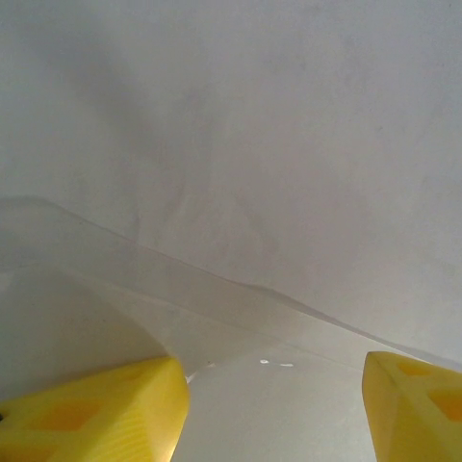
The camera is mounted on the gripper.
In the gripper's frame of reference, is the white files at [337, 144] up or down from the jaws' axis, and how much?
1) 50 mm down
2) 50 mm up
Answer: 2)
How much further along its pointing direction must the tool tip go to reach the level of the white files at [337, 144]?
1) 45 mm
2) 26 mm
Answer: 2)
The white files at [337, 144], left or right of the fingertips, and how much? Use millimeters. No need to be exact.
Answer: 18 mm to the right
